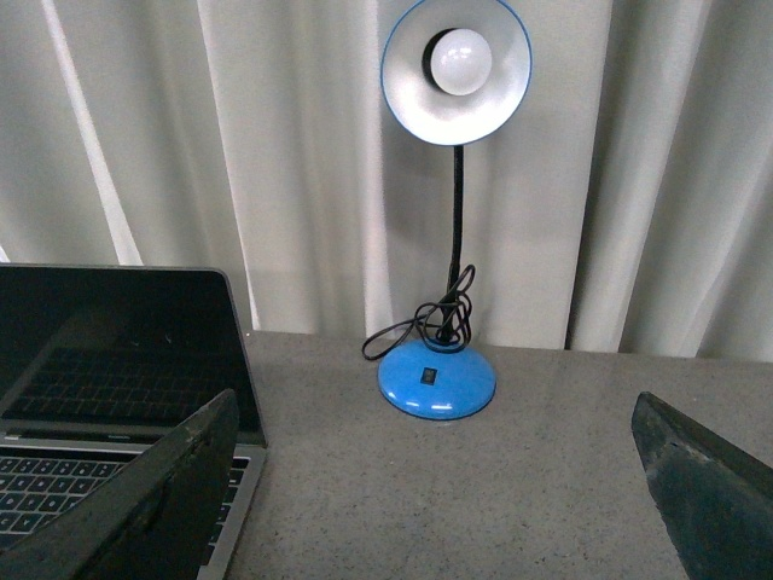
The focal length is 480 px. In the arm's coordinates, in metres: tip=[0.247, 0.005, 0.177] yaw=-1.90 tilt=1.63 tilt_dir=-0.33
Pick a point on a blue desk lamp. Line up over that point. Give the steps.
Blue desk lamp: at (436, 375)
Spot straight below the gripper: below the picture
Gap right in the picture: about 0.041 m
Gap up in the picture: about 0.365 m
Picture right, in the arm's axes = (cos(yaw), sin(yaw)) = (cos(-1.90), sin(-1.90)) = (-0.323, -0.946)
Picture up, in the arm's axes = (-sin(yaw), cos(yaw)) = (0.946, -0.323)
Move = gap right * picture right + gap up * picture up = 0.041 * (-0.323, -0.946) + 0.365 * (0.946, -0.323) = (0.332, -0.157) m
New position = tip + move = (0.247, 0.005) + (0.332, -0.157) = (0.579, -0.152) m
Length of the move = sqrt(0.332^2 + (-0.157)^2) = 0.367 m
Lined up already (within 0.02 m)? 0.367 >= 0.02, so no
